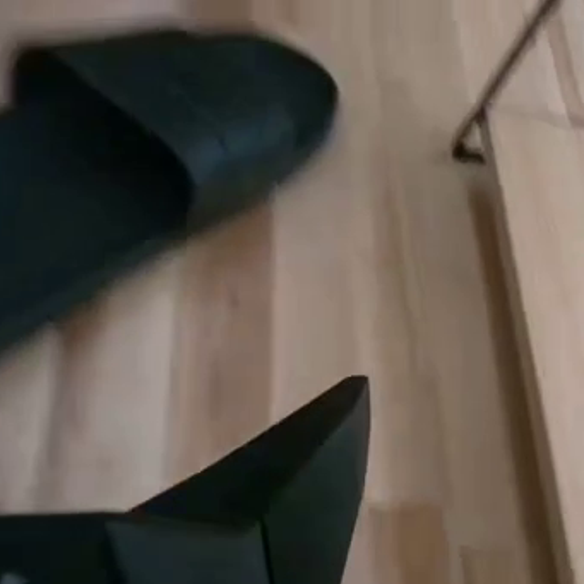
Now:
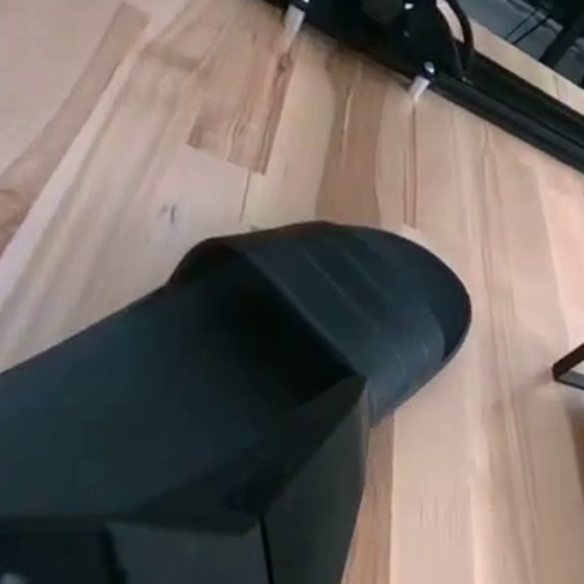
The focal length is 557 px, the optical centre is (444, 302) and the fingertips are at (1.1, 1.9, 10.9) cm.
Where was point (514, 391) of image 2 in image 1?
[406, 176]
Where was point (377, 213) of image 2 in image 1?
[249, 7]
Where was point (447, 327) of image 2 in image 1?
[301, 123]
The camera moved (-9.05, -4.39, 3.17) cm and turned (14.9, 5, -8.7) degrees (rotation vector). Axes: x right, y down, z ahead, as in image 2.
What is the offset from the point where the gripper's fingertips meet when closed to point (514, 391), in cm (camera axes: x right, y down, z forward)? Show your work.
In image 1: (406, 176)
Lens distortion: small
Without the rotation = (406, 176) rotated by (-14.9, -5, 8.7) degrees = (367, 314)
Parallax in x = 367 - 514 = -147 px
Pixels from centre = 367 - 444 = -77 px
Depth = (focal length * move right - pixels from centre * move ahead) / parallax = (557 * (-9.05) - (-77) * 3.17) / (-147) = (-5040.85 - (-244.09)) / (-147) = -4796.76 / (-147) = 32.6 cm
Right of the camera = (x - centre x) * depth / focal length = (514 - 444) * 32.6 / 557 = 4.1 cm
Down from the camera = (y - centre y) * depth / focal length = (391 - 302) * 32.6 / 557 = 5.2 cm
Offset = (right, down, depth) - fingertips = (4.1, 5.2, 32.6) - (1.1, 1.9, 10.9) = (3.0, 3.3, 21.7) cm
Between the fingers? no
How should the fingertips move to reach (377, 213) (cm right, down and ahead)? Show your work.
In image 1: (249, 7)
Lens distortion: small
Without the rotation = (249, 7) rotated by (-14.9, -5, 8.7) degrees = (249, 140)
Parallax in x = 249 - 377 = -128 px
Pixels from centre = 249 - 444 = -195 px
Depth = (focal length * move right - pixels from centre * move ahead) / parallax = (557 * (-9.05) - (-195) * 3.17) / (-128) = (-5040.85 - (-618.15)) / (-128) = -4422.7 / (-128) = 34.6 cm
Right of the camera = (x - centre x) * depth / focal length = (377 - 444) * 34.6 / 557 = -4.2 cm
Down from the camera = (y - centre y) * depth / focal length = (213 - 302) * 34.6 / 557 = -5.5 cm
Offset = (right, down, depth) - fingertips = (-4.2, -5.5, 34.6) - (1.1, 1.9, 10.9) = (-5.3, -7.4, 23.7) cm
Between the fingers? no
